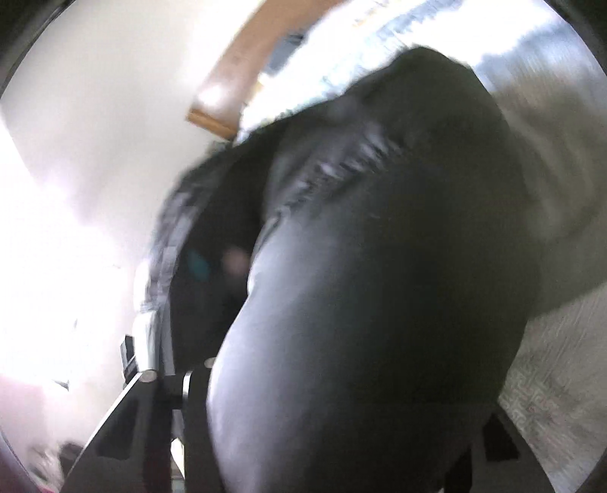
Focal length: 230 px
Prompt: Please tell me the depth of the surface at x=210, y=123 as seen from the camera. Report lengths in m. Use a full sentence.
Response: The camera is separated from the surface at x=210, y=123 by 1.46 m.

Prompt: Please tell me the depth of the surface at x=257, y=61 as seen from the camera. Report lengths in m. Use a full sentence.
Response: The camera is separated from the surface at x=257, y=61 by 1.07 m.

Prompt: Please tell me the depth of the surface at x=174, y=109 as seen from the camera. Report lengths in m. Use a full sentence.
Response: The camera is separated from the surface at x=174, y=109 by 1.34 m.

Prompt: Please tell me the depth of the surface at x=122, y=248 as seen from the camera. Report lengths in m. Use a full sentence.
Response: The camera is separated from the surface at x=122, y=248 by 1.23 m.

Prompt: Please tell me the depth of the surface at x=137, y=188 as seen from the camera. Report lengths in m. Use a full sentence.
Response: The camera is separated from the surface at x=137, y=188 by 1.41 m.

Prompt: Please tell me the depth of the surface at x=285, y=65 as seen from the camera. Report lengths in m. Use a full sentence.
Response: The camera is separated from the surface at x=285, y=65 by 0.92 m.

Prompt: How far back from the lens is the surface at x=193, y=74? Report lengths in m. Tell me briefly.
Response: The depth at the surface at x=193, y=74 is 1.12 m.

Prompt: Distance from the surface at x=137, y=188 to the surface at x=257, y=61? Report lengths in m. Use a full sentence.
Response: The estimated distance from the surface at x=137, y=188 to the surface at x=257, y=61 is 1.28 m.

